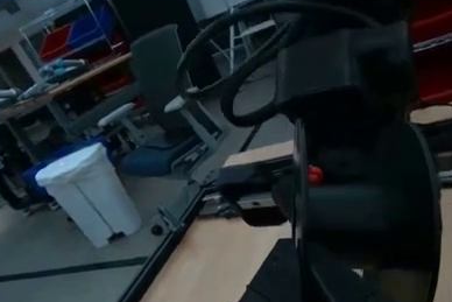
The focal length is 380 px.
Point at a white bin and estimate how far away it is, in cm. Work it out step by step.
Pixel: (79, 180)
Edges: (67, 211), (121, 183)
Span in the image = √((121 − 67)² + (211 − 183)²) = 61 px
True span ≈ 37.1 cm
Distance from the camera = focal length × true span ÷ span in the image = 380 × 37.1 ÷ 61 = 231.1 cm
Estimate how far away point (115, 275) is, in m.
2.16
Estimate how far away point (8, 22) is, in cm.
469.9
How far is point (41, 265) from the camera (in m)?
2.68
